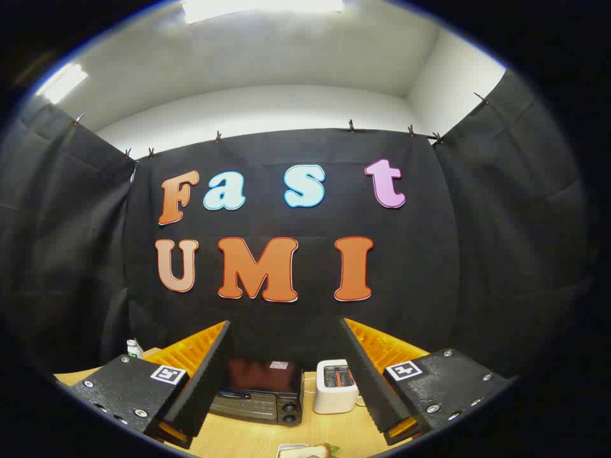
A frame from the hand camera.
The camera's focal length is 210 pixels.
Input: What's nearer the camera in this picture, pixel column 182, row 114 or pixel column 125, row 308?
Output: pixel column 125, row 308
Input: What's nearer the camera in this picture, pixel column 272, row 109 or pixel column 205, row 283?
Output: pixel column 205, row 283
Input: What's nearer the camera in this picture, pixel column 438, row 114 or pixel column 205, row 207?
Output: pixel column 205, row 207
